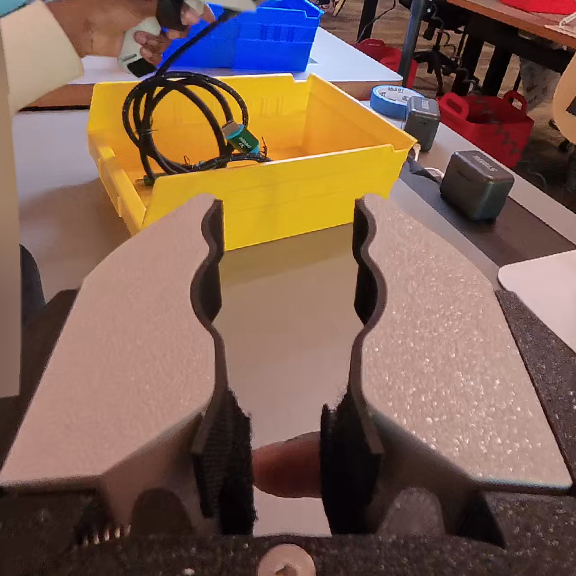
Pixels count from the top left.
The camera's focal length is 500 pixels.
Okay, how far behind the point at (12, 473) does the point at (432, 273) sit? Something like 3.1 centimeters.
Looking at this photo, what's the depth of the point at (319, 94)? The camera is 62.8 centimeters from the point at (319, 94).
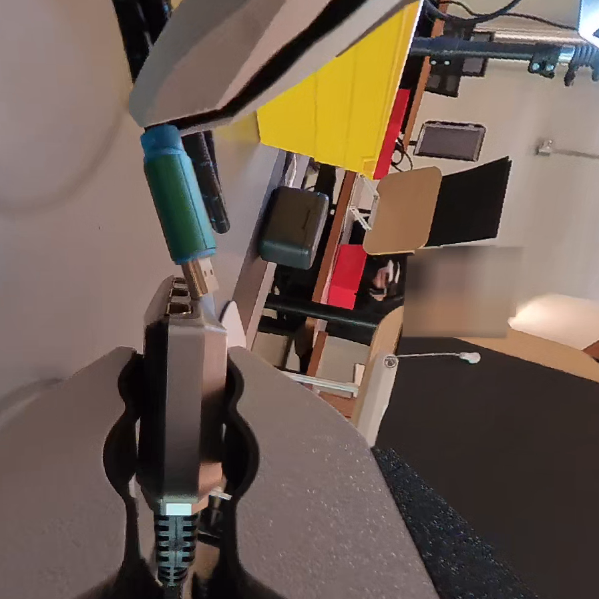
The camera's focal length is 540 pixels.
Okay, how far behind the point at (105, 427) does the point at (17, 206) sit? Something like 8.9 centimeters.
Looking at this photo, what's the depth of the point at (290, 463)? The camera is 8.9 centimeters from the point at (290, 463).
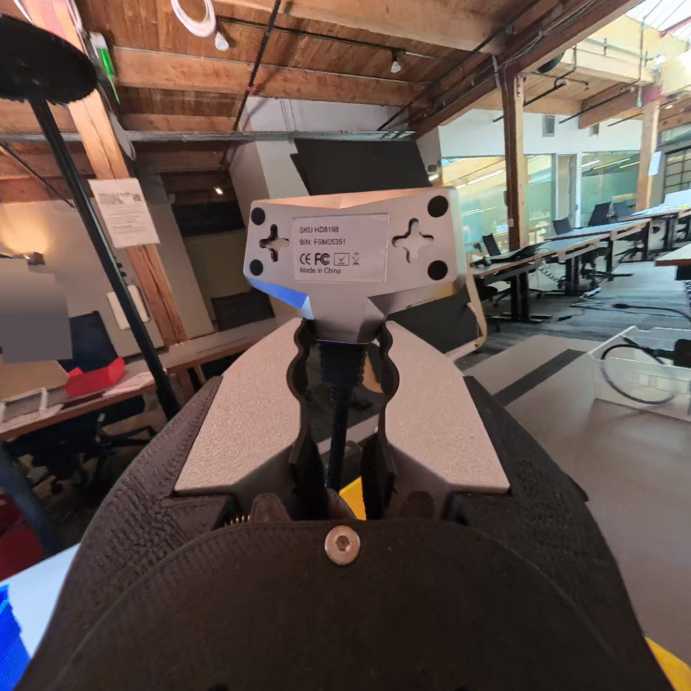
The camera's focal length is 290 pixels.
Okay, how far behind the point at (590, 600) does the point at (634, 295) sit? Something like 332.7 centimeters.
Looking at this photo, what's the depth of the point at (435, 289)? The camera is 11.2 centimeters from the point at (435, 289).
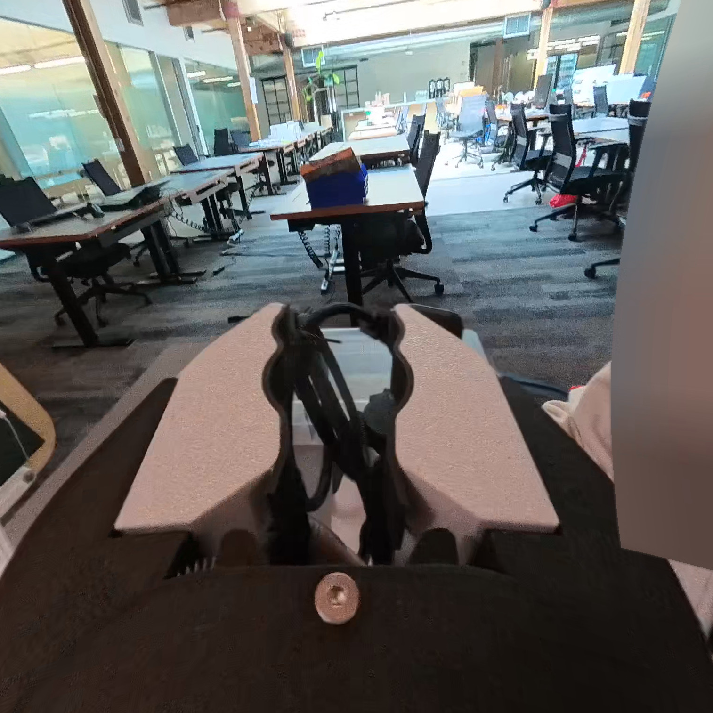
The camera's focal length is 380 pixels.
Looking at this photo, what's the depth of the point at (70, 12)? The camera is 324.0 centimeters from the point at (70, 12).
